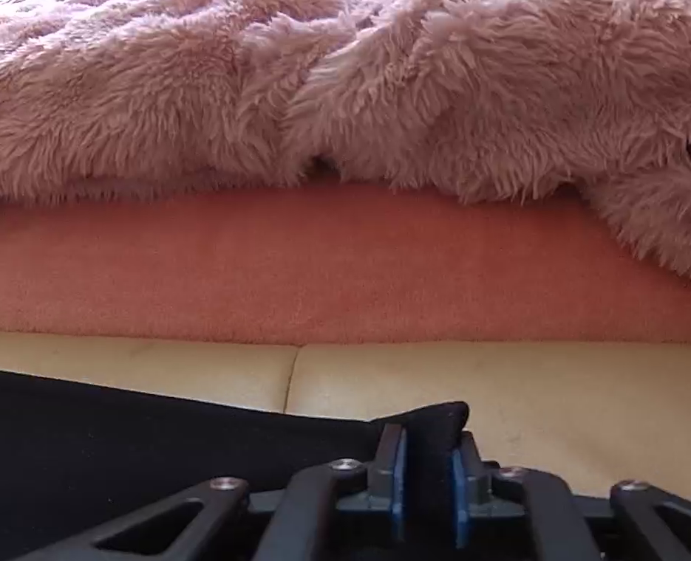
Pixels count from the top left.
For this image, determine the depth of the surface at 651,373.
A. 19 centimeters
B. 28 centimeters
A.
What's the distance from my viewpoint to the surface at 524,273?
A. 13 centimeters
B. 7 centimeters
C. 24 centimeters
C.
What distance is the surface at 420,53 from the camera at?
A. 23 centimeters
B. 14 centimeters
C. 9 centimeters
A.
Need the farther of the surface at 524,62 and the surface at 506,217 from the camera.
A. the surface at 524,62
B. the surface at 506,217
B.
